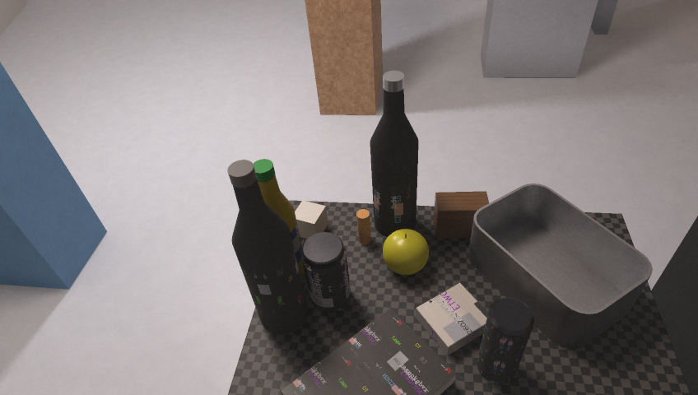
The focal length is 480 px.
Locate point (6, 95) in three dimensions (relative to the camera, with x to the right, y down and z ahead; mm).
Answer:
(-1186, -355, 1654)

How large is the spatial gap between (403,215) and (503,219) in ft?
0.564

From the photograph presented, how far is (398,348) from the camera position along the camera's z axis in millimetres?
667

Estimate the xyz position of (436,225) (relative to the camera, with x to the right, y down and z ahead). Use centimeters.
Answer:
(15.0, 4.7, 82.0)

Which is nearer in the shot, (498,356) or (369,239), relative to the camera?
(498,356)

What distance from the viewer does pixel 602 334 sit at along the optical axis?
69.0cm

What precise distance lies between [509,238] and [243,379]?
19.34 inches

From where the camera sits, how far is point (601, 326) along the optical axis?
26.20 inches

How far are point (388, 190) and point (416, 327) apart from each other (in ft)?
0.714

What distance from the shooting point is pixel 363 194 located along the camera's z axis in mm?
2279

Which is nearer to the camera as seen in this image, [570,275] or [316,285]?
[316,285]

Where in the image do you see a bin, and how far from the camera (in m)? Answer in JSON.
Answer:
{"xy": [559, 262], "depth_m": 0.784}

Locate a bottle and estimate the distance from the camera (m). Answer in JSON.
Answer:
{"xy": [394, 161], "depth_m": 0.728}

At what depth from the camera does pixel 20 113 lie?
171.5 cm

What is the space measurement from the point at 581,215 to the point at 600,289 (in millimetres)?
118

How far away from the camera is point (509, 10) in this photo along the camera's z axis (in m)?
2.646

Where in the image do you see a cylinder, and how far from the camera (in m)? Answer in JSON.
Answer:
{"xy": [364, 226], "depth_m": 0.813}

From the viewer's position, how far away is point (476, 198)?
0.808 meters

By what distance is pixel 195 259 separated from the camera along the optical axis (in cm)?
206.3

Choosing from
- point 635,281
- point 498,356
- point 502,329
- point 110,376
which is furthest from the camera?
point 110,376
